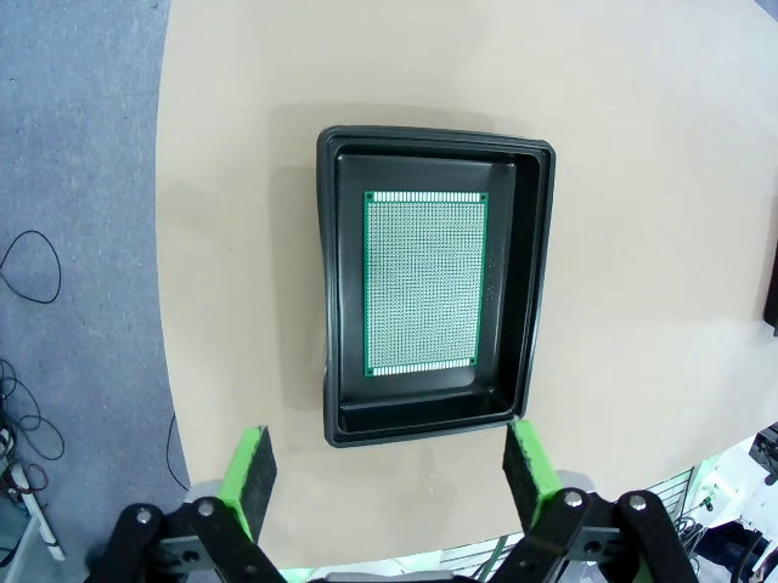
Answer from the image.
Q: In this picture, how far from the camera is the flat BCB? I need it in centimeters. Return JSON.
A: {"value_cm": 27.2}
Q: How long is the flat BCB, as best you can tell? I need it in centimeters. Return JSON.
A: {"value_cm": 11.7}
